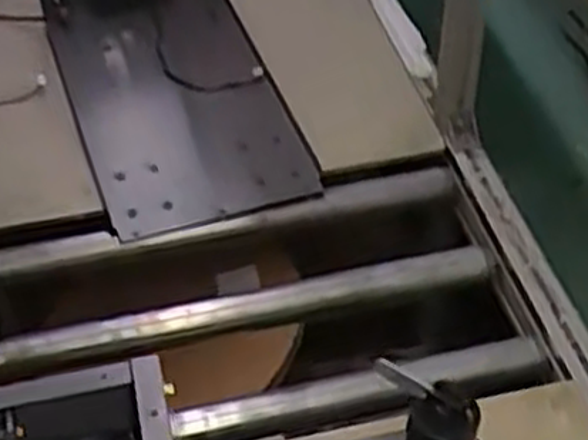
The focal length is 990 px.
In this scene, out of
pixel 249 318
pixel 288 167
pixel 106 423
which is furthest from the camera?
pixel 288 167

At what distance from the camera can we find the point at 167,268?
4.018ft

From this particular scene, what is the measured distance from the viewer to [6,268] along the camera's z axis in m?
1.172

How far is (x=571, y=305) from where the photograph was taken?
3.503ft

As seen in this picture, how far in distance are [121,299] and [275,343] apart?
0.216 meters

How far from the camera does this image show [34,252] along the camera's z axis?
46.12 inches

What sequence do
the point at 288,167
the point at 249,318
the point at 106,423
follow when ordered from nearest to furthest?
the point at 106,423, the point at 249,318, the point at 288,167

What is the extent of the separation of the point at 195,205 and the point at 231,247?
6.6cm

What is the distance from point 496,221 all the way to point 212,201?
348 millimetres

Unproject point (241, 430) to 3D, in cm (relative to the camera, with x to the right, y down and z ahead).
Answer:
(-5.5, 21.8, 101.2)

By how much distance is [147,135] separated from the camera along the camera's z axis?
1.294 m

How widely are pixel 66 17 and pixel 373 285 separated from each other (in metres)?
0.592

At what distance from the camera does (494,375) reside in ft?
3.451

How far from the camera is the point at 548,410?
0.981 metres

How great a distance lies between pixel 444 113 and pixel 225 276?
0.367 m

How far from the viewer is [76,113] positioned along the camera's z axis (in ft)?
4.356

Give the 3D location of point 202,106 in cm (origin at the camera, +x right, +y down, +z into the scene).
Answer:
(-12.1, -14.9, 134.7)

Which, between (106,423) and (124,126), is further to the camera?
(124,126)

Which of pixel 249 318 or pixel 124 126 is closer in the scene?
pixel 249 318

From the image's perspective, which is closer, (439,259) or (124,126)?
(439,259)

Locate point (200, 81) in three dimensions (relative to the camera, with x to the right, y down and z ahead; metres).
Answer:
(-0.126, -0.183, 1.364)

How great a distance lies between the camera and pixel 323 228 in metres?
1.240

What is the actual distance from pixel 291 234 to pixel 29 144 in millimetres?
361
